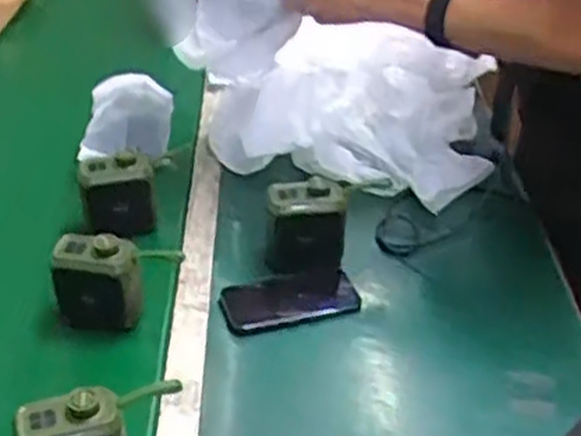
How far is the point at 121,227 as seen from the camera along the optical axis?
41.48 inches

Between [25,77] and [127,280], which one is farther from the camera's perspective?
[25,77]

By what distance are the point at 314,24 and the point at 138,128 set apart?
0.276 metres

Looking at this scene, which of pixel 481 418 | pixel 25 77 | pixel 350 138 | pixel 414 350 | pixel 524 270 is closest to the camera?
pixel 481 418

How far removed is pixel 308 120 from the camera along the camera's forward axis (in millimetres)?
1138

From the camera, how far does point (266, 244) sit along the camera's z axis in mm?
1008

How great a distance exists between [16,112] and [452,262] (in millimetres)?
778

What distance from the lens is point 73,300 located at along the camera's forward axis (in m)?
0.907

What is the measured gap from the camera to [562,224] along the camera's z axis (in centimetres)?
105.4

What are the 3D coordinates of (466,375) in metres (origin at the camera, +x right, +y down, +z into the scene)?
(0.169, 0.152, 0.827)

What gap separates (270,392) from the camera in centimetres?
82.0

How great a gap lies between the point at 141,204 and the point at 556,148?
20.85 inches

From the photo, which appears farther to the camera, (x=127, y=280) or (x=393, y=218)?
(x=393, y=218)

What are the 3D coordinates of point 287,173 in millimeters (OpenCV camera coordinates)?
(-4, -59, 1136)

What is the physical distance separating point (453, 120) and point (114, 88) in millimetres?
467

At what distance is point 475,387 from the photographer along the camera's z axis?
817 mm

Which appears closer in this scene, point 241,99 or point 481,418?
point 481,418

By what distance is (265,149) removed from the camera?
1.105 metres

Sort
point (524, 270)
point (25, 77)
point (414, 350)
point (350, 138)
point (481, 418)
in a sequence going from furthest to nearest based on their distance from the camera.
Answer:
point (25, 77) > point (350, 138) > point (524, 270) > point (414, 350) > point (481, 418)

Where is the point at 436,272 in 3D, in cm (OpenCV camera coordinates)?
(17.1, 6.4, 100.5)

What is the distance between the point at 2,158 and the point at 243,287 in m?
0.558

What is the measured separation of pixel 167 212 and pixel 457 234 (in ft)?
1.175

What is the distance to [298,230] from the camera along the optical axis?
3.176 feet
